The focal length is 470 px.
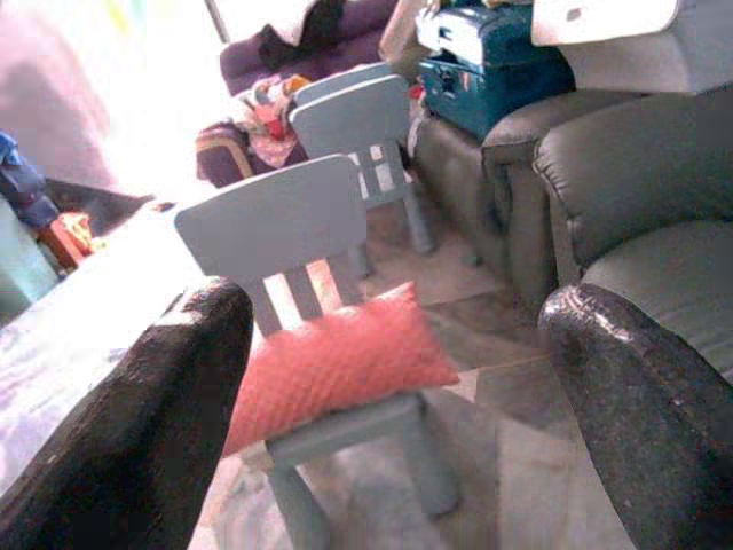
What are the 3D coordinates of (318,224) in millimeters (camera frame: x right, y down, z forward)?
(-103, -97, 914)

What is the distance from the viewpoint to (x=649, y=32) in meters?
0.77

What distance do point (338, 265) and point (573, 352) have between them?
0.86 meters

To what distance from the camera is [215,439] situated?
81mm

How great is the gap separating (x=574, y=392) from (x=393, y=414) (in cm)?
72.3

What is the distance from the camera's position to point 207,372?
0.08 meters

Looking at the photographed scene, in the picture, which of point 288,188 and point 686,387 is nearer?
point 686,387

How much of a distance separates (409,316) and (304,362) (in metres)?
0.20

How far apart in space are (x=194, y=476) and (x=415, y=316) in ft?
2.50

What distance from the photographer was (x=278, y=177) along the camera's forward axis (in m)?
0.88

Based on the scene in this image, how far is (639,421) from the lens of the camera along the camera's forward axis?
7.1cm

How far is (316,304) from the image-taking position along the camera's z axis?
37.81 inches

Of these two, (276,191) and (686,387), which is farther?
(276,191)

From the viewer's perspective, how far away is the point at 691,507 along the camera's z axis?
62 millimetres

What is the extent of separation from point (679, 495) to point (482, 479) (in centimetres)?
96.8

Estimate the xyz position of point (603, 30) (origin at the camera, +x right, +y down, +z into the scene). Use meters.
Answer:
(0.412, -0.433, 0.828)

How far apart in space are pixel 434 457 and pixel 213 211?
2.027ft

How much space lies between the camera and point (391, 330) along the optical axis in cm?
80.7

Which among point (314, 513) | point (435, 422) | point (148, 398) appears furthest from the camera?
point (435, 422)

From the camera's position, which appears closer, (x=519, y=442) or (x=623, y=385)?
(x=623, y=385)

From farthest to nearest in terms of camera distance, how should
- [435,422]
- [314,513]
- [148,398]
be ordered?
[435,422]
[314,513]
[148,398]

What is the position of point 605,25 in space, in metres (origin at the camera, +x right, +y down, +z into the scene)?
(0.413, -0.438, 0.821)

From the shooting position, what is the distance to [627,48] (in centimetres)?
83.9
